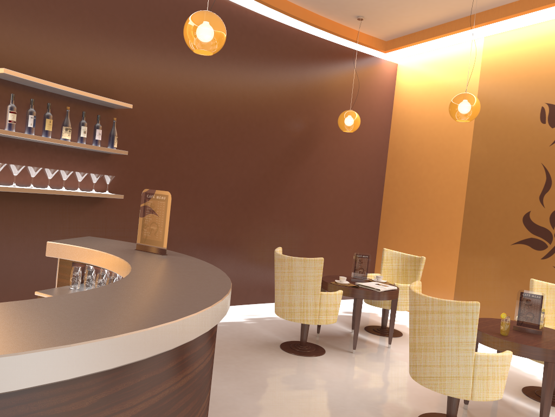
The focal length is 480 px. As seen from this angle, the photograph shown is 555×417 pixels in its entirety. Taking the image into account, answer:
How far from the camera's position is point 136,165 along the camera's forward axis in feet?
16.4

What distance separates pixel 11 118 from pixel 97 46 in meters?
1.21

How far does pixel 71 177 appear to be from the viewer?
4414mm

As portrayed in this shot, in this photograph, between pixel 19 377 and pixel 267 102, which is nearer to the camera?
pixel 19 377

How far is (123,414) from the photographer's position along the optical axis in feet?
5.06

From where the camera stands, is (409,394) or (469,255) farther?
(469,255)

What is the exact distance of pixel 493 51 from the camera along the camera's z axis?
19.9 ft

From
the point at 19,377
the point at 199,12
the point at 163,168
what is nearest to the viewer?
the point at 19,377

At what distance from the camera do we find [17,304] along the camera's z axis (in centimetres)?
164

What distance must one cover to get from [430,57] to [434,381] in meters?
5.10

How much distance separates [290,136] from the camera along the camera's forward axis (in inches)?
256

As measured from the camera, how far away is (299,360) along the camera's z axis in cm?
465

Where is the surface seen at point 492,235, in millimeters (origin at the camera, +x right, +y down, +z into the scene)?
(2630, 335, 5883)

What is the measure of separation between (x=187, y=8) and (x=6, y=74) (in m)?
2.34

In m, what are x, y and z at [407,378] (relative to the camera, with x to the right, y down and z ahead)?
(1.22, 1.58, 4.49)

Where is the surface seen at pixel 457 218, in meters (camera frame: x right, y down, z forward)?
(2.37, 0.13, 6.34)

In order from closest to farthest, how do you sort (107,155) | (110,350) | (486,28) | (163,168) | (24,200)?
(110,350) → (24,200) → (107,155) → (163,168) → (486,28)

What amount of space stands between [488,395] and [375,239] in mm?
4408

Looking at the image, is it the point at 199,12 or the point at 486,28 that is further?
the point at 486,28

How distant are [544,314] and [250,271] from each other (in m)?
3.44

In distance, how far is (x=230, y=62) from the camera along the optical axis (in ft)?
19.0

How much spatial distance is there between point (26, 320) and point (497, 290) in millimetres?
5526

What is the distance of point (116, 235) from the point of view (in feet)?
16.1
